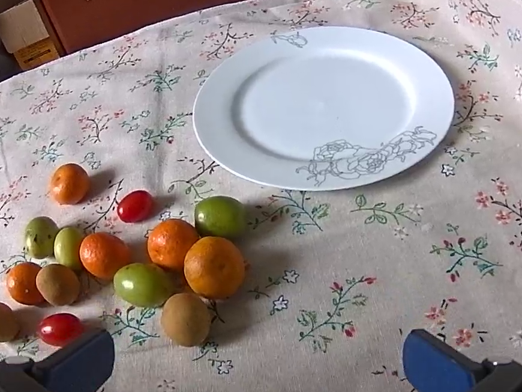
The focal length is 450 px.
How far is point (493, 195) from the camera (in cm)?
26.6
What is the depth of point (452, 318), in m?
0.22
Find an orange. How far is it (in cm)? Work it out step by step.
Location: (212, 264)
Endpoints: (214, 236), (214, 299)
Span in pixels = 299 − 236 = 63 px
Physical span ≈ 3.5 cm
Distance = focal length × physical span / span in pixels = 450 × 3.5 / 63 = 25.0 cm
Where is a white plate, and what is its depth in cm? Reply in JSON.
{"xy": [318, 106], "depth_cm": 34.6}
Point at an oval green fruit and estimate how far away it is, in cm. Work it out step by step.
Location: (219, 215)
Endpoints: (194, 217), (246, 217)
Span in pixels = 246 − 194 = 52 px
Physical span ≈ 3.1 cm
Distance = focal length × physical span / span in pixels = 450 × 3.1 / 52 = 26.8 cm
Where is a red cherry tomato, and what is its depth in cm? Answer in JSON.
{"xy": [62, 326], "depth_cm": 25.0}
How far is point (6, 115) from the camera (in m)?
0.45
